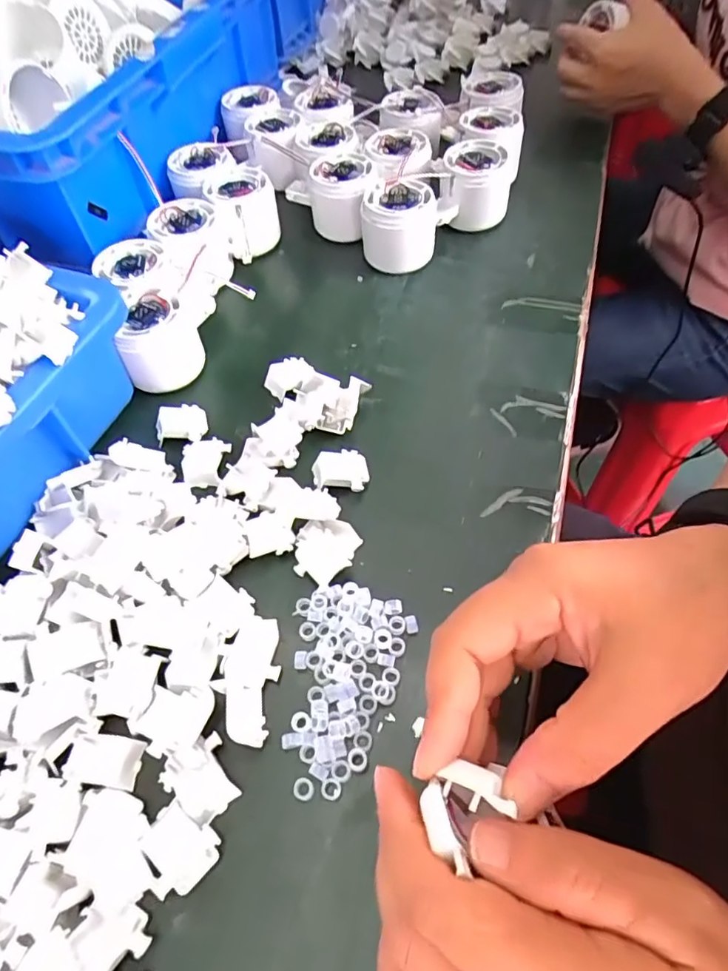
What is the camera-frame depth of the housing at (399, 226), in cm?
44.8
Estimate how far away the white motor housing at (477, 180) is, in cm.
47.7
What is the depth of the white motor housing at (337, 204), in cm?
47.8
